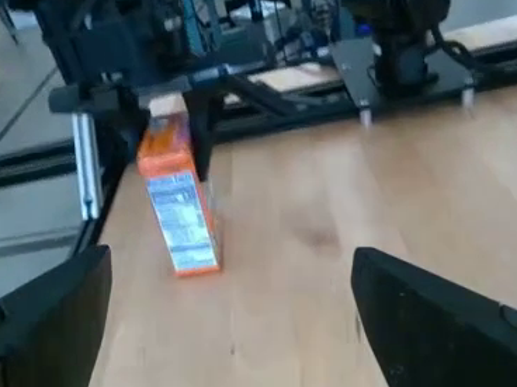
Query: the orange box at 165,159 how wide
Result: That'd be about 0.039 m.
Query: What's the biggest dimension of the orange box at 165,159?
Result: Somewhere around 0.132 m.
